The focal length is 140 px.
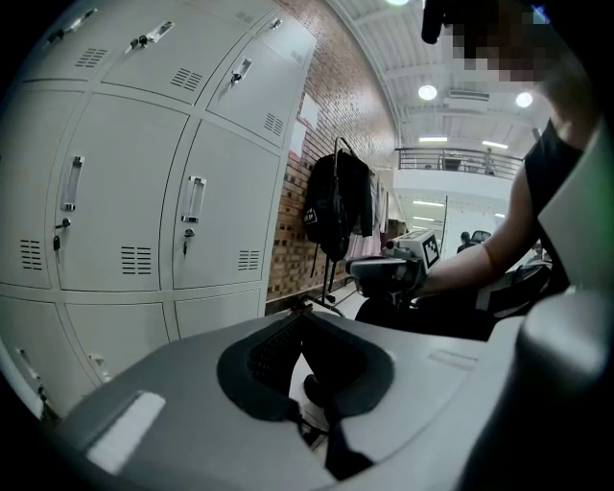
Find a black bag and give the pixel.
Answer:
(336, 207)

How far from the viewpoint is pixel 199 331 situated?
0.338 m

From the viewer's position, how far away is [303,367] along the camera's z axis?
74.1 cm

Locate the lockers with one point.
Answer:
[126,222]

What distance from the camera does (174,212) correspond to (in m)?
0.267
